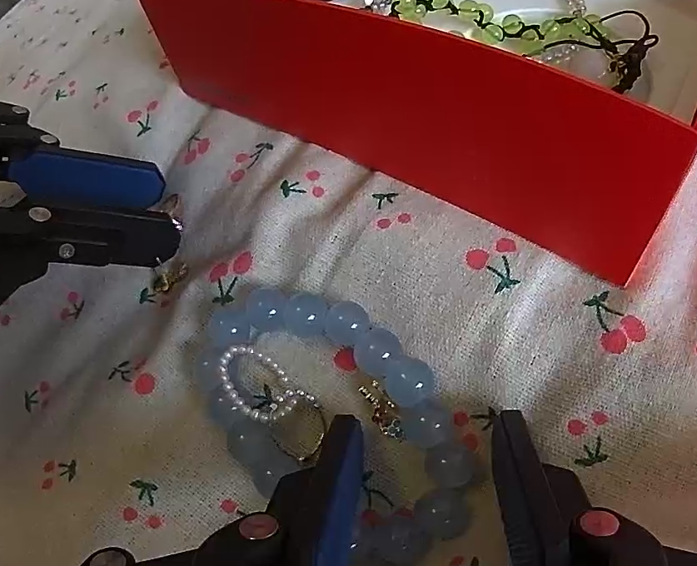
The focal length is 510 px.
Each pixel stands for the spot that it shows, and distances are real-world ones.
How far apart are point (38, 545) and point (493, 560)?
11.9cm

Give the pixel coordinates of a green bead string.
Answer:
(477, 17)

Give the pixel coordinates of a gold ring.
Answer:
[303,434]

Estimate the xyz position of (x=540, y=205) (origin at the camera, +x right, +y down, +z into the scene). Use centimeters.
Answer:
(4.5, -1.9, 11.4)

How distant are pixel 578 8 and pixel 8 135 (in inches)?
7.18

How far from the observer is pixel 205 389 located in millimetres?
127

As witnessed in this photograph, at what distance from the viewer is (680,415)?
94 millimetres

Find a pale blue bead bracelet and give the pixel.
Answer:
(336, 330)

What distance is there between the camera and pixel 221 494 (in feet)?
0.376

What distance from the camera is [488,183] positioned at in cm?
12.1

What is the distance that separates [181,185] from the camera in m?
0.166

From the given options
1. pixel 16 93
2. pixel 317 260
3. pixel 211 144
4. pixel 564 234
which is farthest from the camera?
pixel 16 93

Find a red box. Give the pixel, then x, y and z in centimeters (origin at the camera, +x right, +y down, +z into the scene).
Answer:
(427, 105), at (1.7, -4.1, 11.3)

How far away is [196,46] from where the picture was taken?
0.155 meters

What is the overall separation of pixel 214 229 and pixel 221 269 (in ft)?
0.051

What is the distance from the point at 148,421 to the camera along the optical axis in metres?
0.125

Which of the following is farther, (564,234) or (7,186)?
(7,186)

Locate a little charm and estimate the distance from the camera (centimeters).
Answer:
(380, 404), 11.8 centimeters

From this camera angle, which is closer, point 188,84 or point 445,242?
point 445,242

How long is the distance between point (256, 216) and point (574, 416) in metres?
0.102

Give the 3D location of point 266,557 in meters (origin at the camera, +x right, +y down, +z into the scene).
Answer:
(-0.014, 0.042, 0.071)

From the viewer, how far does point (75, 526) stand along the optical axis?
111 millimetres

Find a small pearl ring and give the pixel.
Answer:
(251,379)
